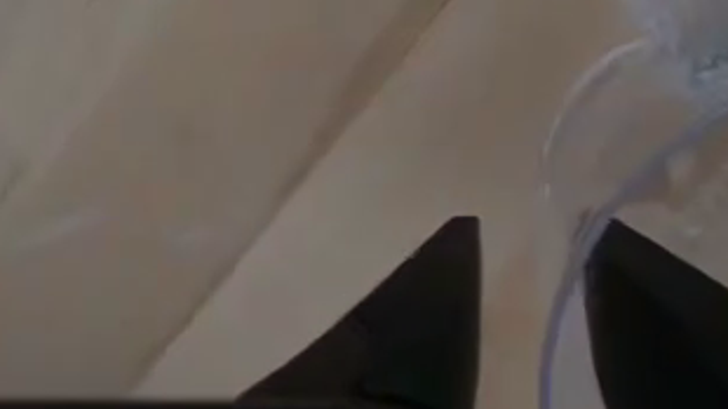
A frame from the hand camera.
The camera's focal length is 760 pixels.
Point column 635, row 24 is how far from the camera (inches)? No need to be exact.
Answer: Point column 635, row 24 sits about 6 inches away.
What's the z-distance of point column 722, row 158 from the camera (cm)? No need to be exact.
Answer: I'd estimate 15 centimetres.
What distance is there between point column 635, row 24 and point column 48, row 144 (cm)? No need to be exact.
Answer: Somewhere around 13 centimetres.
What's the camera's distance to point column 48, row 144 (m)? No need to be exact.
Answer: I'd say 0.17 metres.
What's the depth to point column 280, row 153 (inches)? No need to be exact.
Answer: That's 7 inches.
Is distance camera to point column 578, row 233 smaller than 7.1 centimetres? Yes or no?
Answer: no
